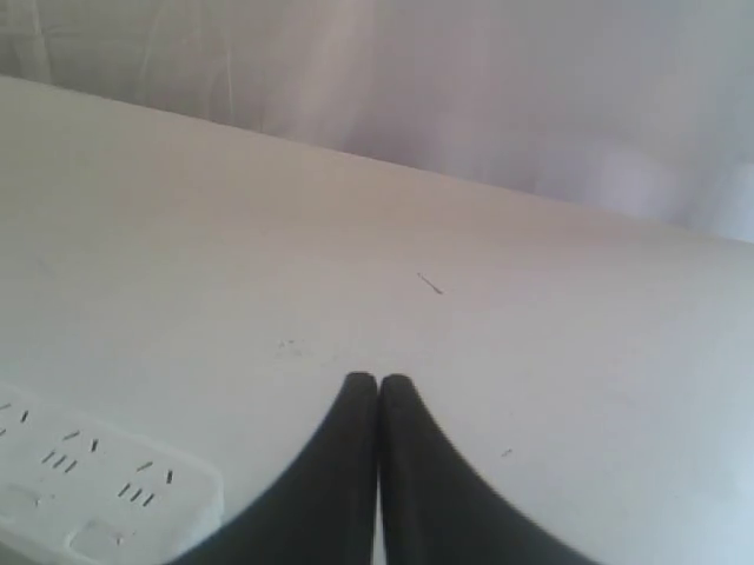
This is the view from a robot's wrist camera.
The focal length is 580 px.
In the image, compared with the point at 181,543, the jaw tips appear higher.
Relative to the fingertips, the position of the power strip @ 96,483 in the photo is lower.
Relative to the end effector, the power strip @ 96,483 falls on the left.
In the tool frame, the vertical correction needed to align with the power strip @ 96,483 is 90 millimeters down.
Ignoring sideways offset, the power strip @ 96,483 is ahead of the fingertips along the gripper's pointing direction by 84 millimeters.
